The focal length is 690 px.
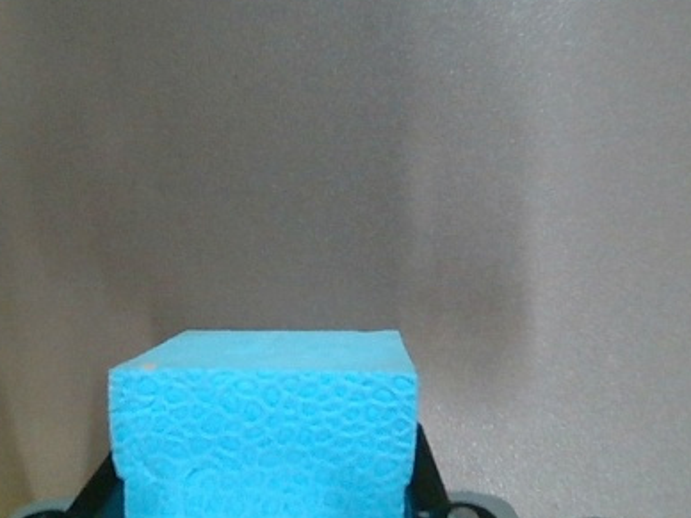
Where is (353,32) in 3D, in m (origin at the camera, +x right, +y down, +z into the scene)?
(0.002, -0.063, 0.187)

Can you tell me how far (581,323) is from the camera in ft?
0.608

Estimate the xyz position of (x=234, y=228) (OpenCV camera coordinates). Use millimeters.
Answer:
(-31, -9, 191)

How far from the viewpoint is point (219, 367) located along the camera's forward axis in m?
0.131

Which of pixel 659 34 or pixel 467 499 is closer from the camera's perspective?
pixel 467 499

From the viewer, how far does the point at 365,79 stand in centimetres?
18.7

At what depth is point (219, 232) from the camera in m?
0.192

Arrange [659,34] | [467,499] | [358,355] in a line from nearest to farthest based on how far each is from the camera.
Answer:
[467,499]
[358,355]
[659,34]

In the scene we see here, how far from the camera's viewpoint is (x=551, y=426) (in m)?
0.187

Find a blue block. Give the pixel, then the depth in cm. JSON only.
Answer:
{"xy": [262, 477], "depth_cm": 13.1}

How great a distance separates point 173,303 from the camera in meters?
0.193

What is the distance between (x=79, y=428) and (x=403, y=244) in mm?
106

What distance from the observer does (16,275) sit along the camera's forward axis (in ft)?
0.645

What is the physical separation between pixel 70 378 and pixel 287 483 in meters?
0.095

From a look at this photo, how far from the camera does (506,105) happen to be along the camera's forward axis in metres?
0.184

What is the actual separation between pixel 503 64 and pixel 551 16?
0.060ft

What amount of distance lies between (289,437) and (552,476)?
0.292ft

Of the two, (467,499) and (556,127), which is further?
(556,127)
